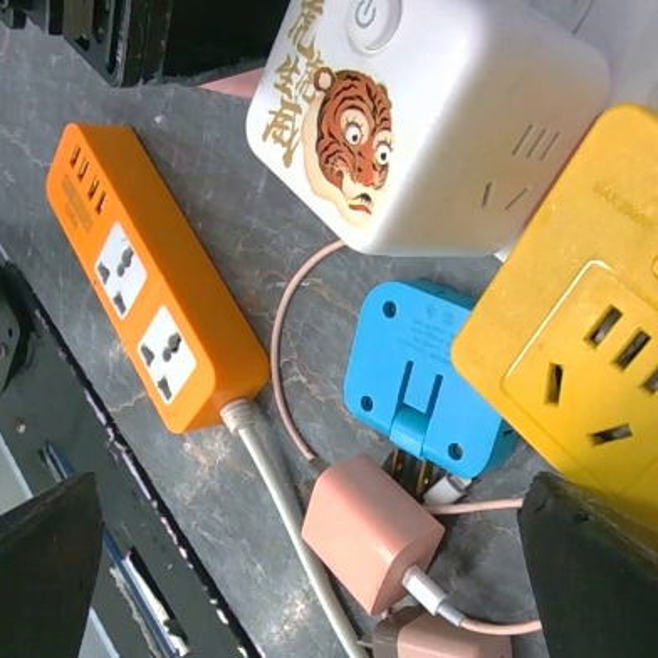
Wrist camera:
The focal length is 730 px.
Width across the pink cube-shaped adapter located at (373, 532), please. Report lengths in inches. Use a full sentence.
The real-world width of the pink cube-shaped adapter located at (373, 532) is close to 1.7 inches.

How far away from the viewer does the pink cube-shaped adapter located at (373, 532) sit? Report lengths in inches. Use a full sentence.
From the lens, the pink cube-shaped adapter located at (373, 532) is about 9.8 inches away.

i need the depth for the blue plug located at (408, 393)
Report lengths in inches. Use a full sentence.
From the lens, the blue plug located at (408, 393) is about 9.9 inches away.

